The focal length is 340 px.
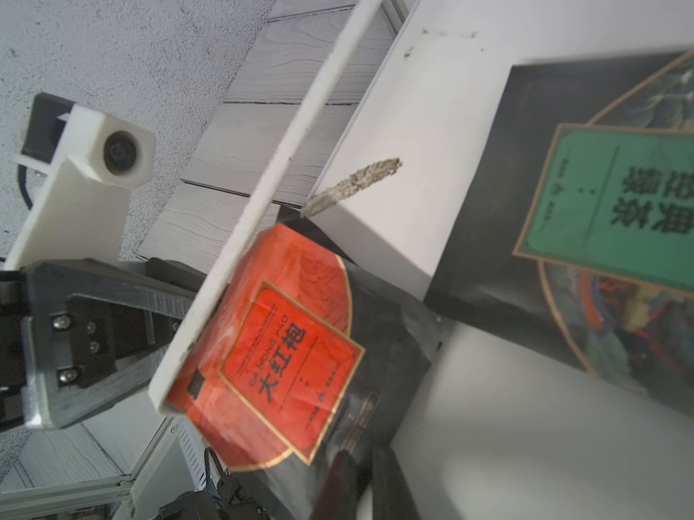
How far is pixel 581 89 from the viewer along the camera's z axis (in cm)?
9.5

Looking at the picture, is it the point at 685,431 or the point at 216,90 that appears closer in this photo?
the point at 685,431

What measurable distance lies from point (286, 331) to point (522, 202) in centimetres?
8.3

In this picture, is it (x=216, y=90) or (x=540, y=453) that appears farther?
(x=216, y=90)

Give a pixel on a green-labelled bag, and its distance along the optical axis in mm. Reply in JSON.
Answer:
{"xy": [683, 216], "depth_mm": 71}

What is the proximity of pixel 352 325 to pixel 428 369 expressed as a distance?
0.03 metres

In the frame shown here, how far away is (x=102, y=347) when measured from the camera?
147mm

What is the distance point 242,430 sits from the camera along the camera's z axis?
0.11 m

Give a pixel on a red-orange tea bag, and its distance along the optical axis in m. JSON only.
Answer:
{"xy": [289, 352], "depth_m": 0.112}

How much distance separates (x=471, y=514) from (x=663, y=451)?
44 mm

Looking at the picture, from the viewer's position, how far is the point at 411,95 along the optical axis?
13.8 cm

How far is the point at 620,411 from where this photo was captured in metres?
0.07

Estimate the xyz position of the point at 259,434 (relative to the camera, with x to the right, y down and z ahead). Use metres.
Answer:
(-0.028, 0.053, 0.110)

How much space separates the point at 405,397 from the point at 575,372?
0.150 ft

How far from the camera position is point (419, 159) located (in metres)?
0.13

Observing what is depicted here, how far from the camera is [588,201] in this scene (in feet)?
0.27

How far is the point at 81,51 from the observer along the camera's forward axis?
40.0 cm

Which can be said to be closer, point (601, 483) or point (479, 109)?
point (601, 483)

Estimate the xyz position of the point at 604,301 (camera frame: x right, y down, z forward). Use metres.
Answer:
(0.060, 0.009, 0.075)
